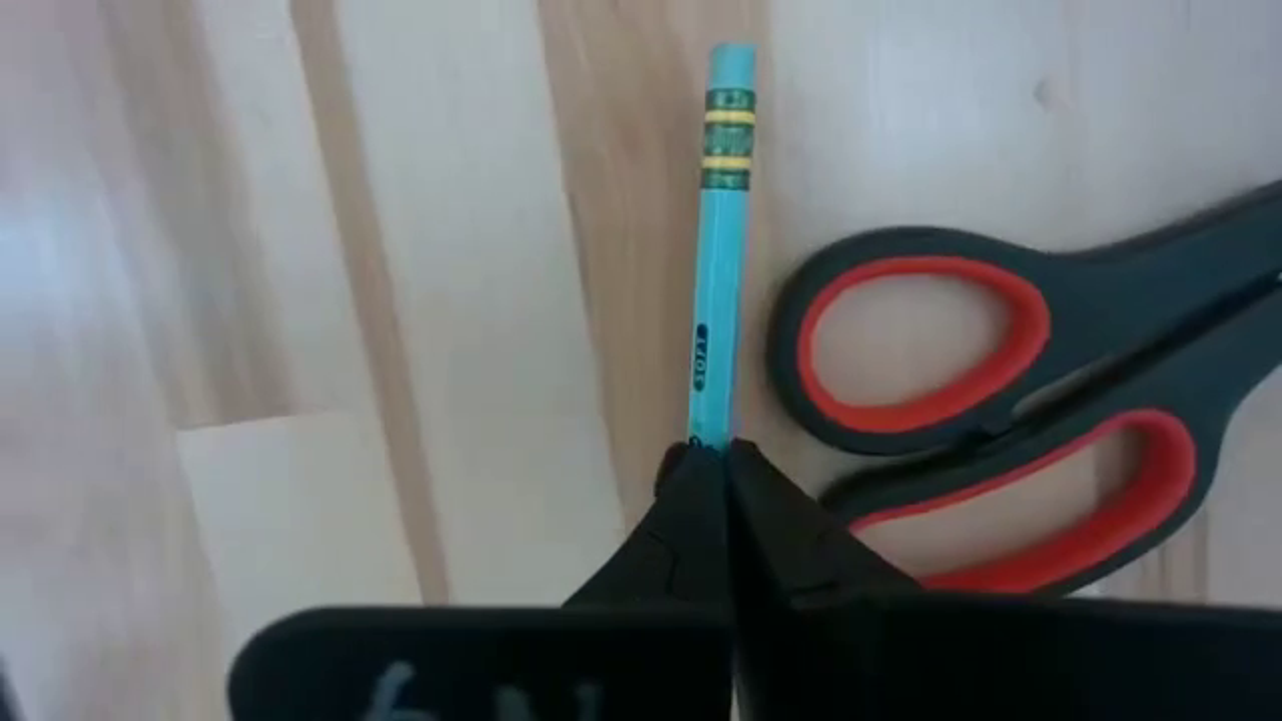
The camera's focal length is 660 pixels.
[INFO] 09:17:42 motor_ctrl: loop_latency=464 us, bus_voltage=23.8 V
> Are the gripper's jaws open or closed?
The jaws look closed at their tips.
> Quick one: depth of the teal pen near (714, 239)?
4.0 inches
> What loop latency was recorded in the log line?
The recorded loop latency was 464 us.
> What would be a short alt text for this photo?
Robot gripper at a blue pencil beside scissors
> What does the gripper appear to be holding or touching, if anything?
a light blue pencil
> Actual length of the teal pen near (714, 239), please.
2.4 inches
